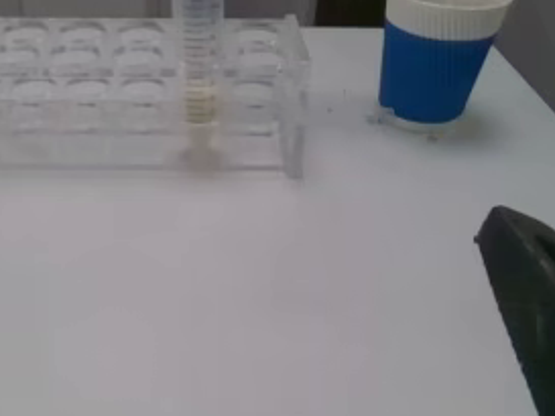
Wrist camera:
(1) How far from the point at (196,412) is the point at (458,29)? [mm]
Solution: My estimate is 290 mm.
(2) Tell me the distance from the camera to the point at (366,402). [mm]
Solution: Roughly 287 mm from the viewpoint.
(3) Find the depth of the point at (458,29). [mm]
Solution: That's 433 mm.
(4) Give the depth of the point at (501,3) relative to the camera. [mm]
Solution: Roughly 436 mm.
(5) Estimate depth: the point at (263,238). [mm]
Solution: I'd say 369 mm.
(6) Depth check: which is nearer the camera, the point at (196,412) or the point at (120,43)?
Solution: The point at (196,412) is closer to the camera.
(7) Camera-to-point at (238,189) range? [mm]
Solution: Close to 404 mm.
